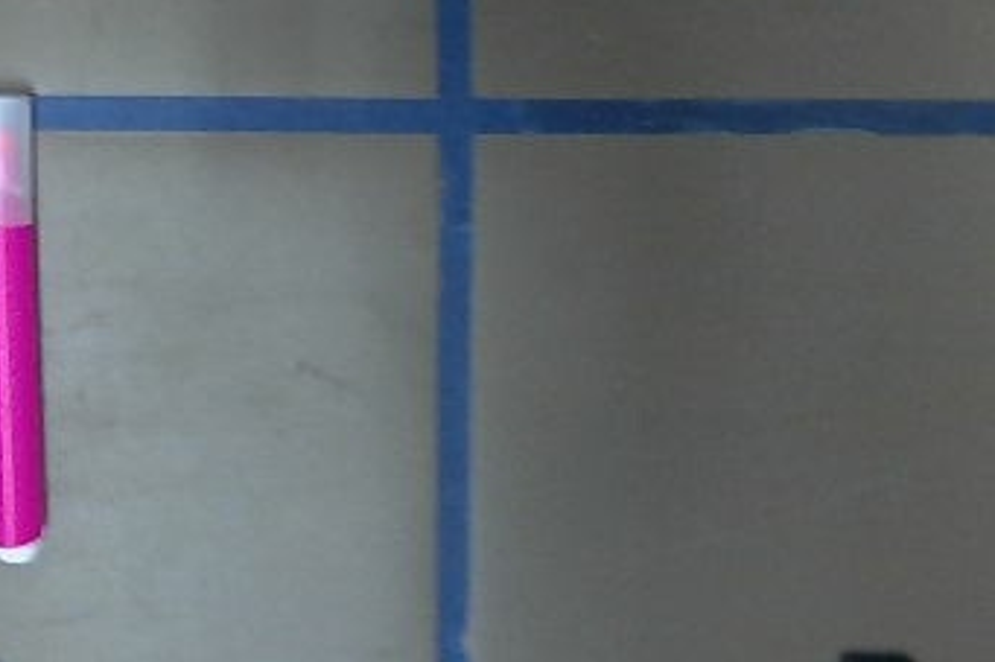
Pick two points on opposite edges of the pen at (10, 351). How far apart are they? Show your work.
Physical size ≈ 13.3 cm
Edge pixels: (1, 94), (19, 560)
Size in pixels = √((19 − 1)² + (560 − 94)²) = 466 px
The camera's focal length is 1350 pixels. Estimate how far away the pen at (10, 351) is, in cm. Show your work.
Depth = focal length × physical size / size in pixels = 1350 × 13.3 / 466 = 38.5 cm
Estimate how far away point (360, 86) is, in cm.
38.2
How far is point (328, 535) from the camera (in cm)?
40.2
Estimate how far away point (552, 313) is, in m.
0.393
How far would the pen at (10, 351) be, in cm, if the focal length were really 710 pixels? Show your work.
Depth = focal length × physical size / size in pixels = 710 × 13.3 / 466 = 20.3 cm
